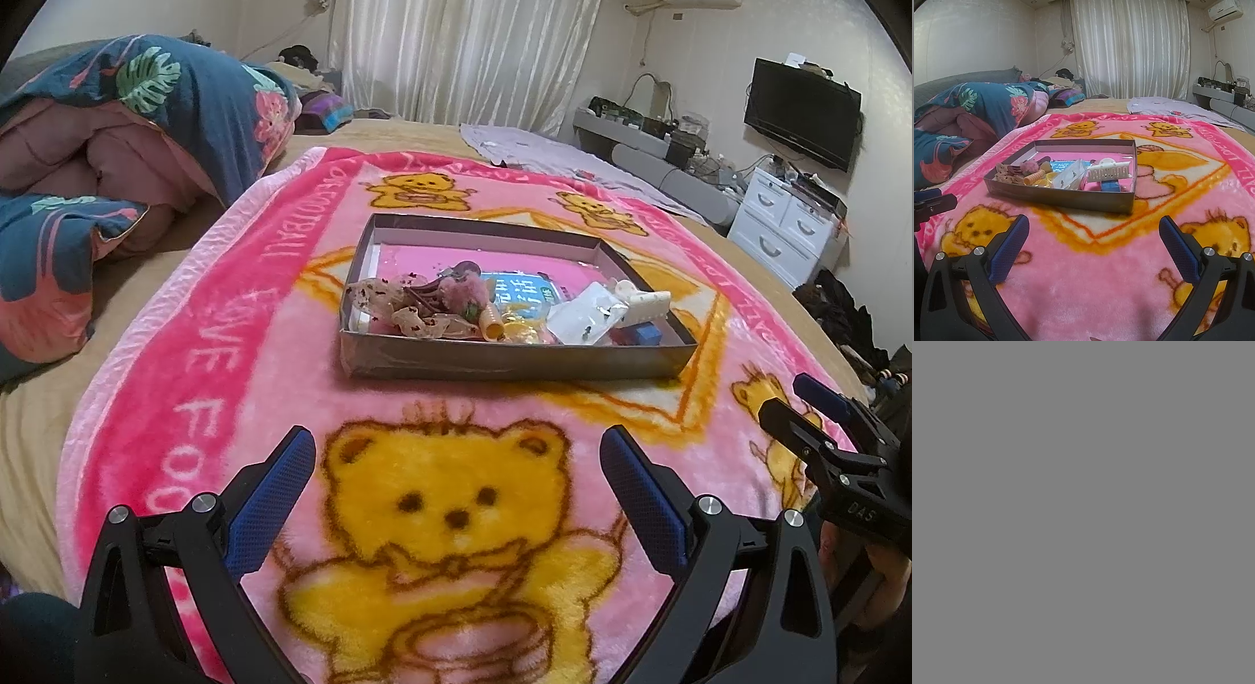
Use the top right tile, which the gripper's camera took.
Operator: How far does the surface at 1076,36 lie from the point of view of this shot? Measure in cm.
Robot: Approximately 207.7 cm
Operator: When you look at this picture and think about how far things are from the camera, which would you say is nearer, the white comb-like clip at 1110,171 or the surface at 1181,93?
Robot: The white comb-like clip at 1110,171
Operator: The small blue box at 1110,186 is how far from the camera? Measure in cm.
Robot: Approximately 24.8 cm
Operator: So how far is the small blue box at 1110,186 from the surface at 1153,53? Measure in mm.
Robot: Approximately 2851 mm
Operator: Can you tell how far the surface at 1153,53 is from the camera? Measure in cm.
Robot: Approximately 198.4 cm
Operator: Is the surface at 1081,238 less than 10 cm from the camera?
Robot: No
